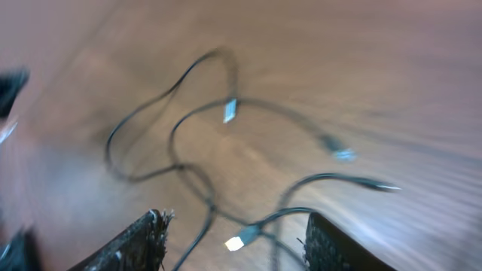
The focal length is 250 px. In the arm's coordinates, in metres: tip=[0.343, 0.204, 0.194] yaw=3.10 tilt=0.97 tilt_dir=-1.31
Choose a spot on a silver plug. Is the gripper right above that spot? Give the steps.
Silver plug: at (235, 243)
Spot straight below the gripper: (313, 247)
Error right in the picture ≈ -0.093 m
Error up in the picture ≈ 0.005 m
Picture right, in the arm's axes = (cos(yaw), sin(yaw)) = (cos(3.10), sin(3.10)) = (-0.999, 0.042)
Picture up, in the arm's axes = (-sin(yaw), cos(yaw)) = (-0.042, -0.999)
Move = error right · picture right + error up · picture up = -0.093 · (-0.999, 0.042) + 0.005 · (-0.042, -0.999) = (0.093, -0.009) m
Target = tip + move = (0.343, 0.204) + (0.093, -0.009) = (0.436, 0.195) m
Length of the move = √(0.093² + (-0.009)²) = 0.093 m
Lined up (within 0.02 m)? 0.093 ≥ 0.02, so no
